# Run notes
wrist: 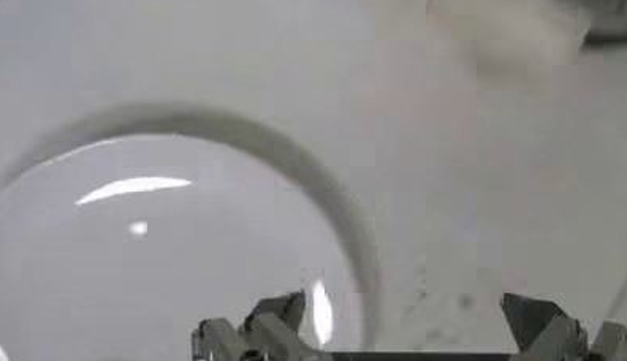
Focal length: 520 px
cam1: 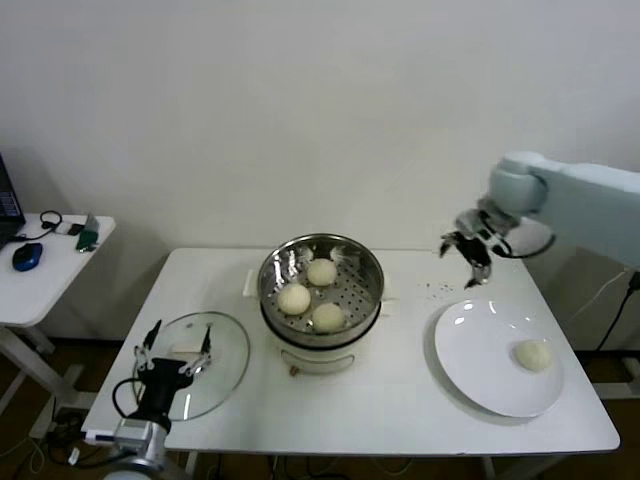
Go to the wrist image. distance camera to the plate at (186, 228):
17.2 in.
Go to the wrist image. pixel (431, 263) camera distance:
18.3 in.
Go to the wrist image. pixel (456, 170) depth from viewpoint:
18.1 in.
